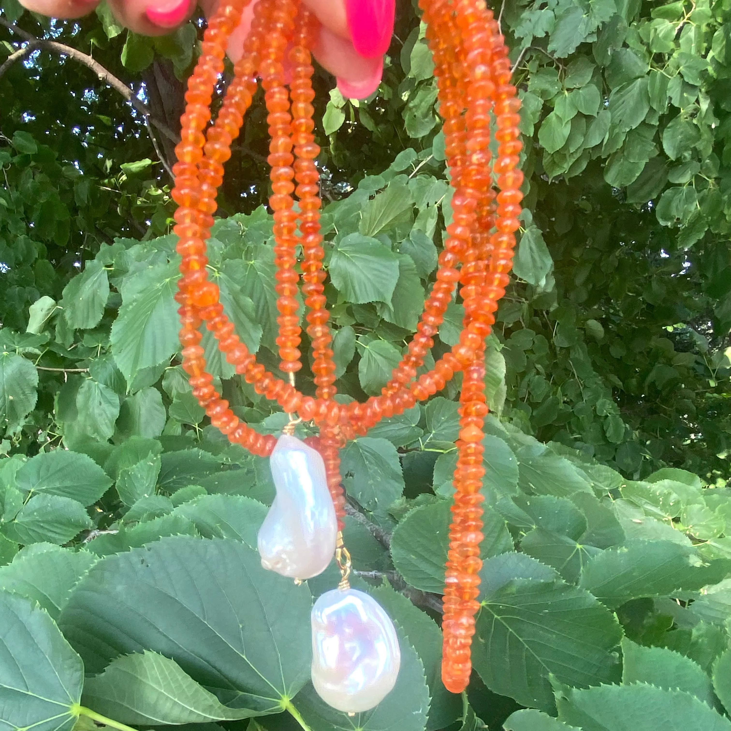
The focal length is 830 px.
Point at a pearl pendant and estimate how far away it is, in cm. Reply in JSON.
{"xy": [298, 513], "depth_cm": 15.2}
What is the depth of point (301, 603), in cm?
16.4
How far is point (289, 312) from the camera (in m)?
0.169
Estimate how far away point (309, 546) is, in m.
0.151
